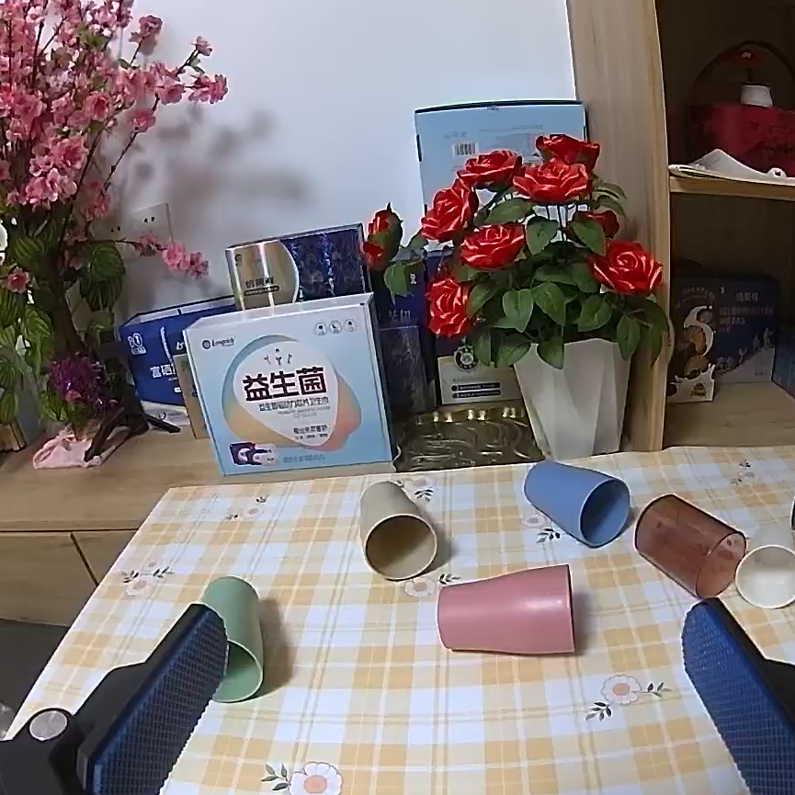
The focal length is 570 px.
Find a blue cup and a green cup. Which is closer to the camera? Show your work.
Blue cup: pixel (584, 501), depth ≈ 53.7 cm
Green cup: pixel (227, 596), depth ≈ 45.3 cm
Comparison: 45.3 < 53.7
Closer to the camera: green cup
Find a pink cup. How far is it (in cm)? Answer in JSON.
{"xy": [508, 613], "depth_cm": 42.1}
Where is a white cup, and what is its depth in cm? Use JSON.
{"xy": [768, 576], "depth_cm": 45.5}
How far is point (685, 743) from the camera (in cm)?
34.4
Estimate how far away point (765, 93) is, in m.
0.69
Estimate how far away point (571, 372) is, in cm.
68.2
